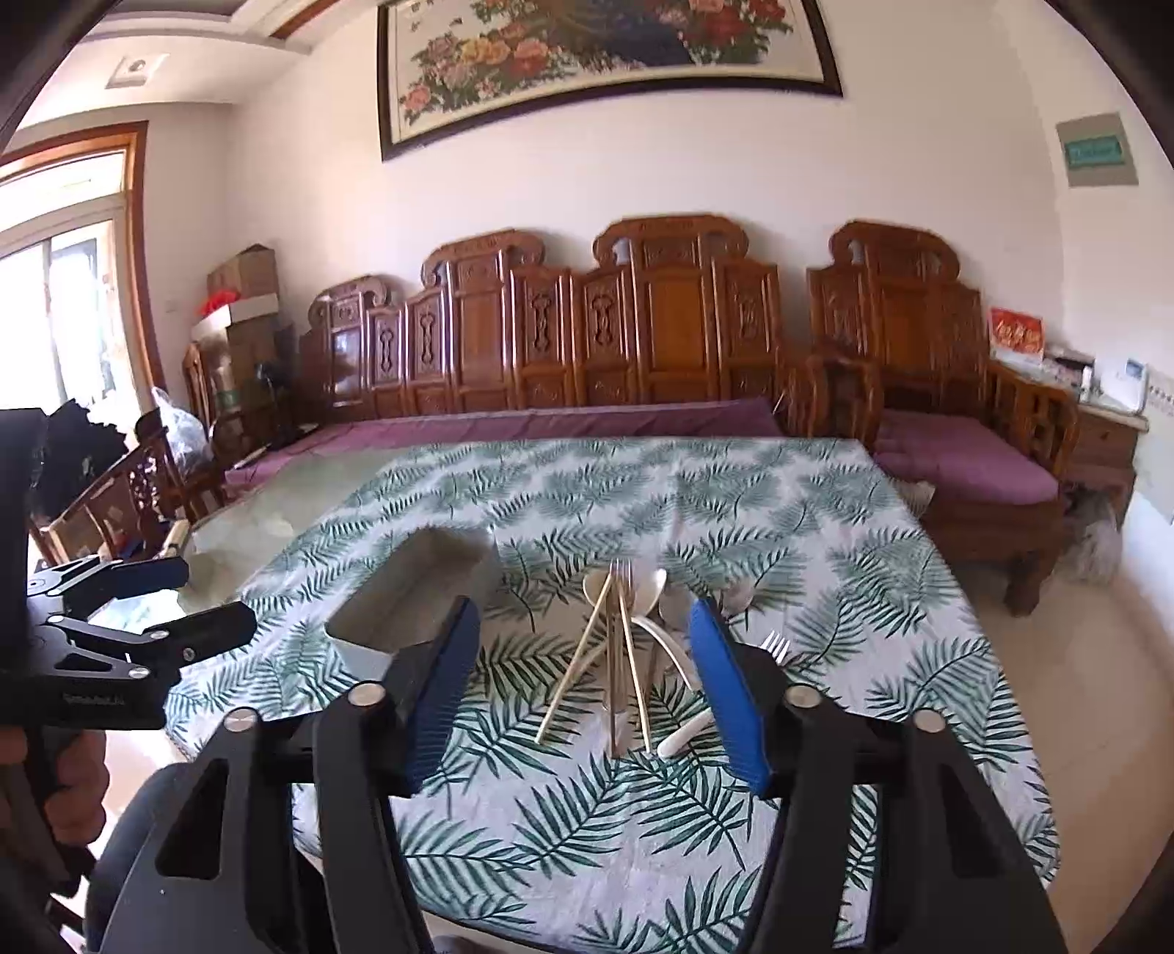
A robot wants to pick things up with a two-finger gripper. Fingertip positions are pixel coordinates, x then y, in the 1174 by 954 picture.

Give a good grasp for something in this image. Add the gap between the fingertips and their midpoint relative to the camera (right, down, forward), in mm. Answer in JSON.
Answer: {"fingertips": [[719, 589], [762, 601]], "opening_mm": 47, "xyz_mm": [161, 103, 440]}

